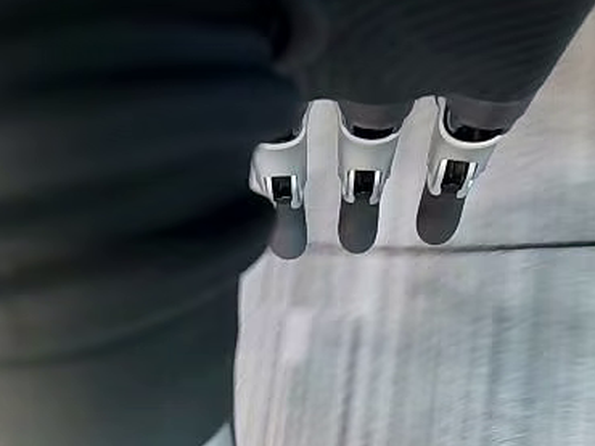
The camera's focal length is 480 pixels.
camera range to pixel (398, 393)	0.521 m
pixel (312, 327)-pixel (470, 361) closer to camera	pixel (470, 361)
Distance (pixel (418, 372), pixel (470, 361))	0.058 m
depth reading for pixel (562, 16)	0.074 m
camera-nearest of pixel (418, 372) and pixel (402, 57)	pixel (402, 57)
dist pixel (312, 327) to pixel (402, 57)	0.527 m
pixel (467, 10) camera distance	0.070 m
